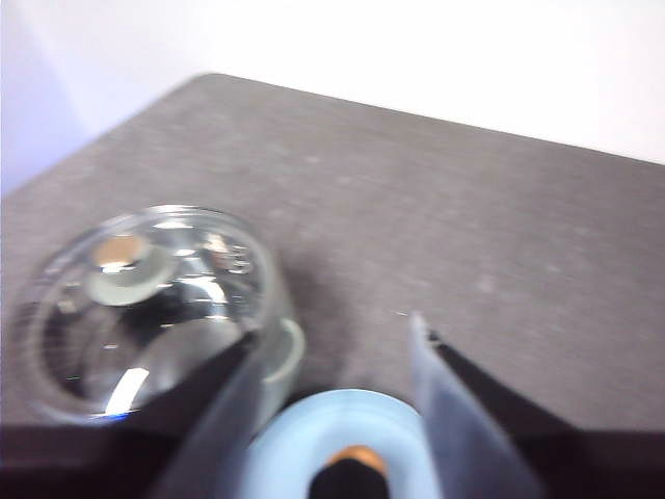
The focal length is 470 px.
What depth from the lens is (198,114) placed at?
930 mm

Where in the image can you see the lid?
[147,301]

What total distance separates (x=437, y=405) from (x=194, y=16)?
1078mm

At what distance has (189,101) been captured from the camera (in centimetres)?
97.4

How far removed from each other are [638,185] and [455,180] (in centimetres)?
25.1

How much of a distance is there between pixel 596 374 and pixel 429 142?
45.3 cm

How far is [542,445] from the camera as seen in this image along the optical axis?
6.6 centimetres

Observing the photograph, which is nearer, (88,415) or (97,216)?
(88,415)

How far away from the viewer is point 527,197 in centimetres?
67.2

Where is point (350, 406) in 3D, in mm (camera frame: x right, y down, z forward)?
(9, 155, 458)

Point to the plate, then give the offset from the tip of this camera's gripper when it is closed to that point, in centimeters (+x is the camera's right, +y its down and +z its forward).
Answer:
(323, 426), offset (-1.7, 14.6, 31.9)

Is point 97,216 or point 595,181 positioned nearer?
point 595,181

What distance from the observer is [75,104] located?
1.48 meters

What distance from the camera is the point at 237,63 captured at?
1.02m

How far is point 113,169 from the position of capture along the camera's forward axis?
0.82 m

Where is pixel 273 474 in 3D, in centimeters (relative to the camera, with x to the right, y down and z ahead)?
(-6.1, 20.5, 42.7)

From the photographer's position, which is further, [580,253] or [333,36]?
[333,36]

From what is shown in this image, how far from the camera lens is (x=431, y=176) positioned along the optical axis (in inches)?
28.60

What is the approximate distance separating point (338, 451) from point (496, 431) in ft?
1.29
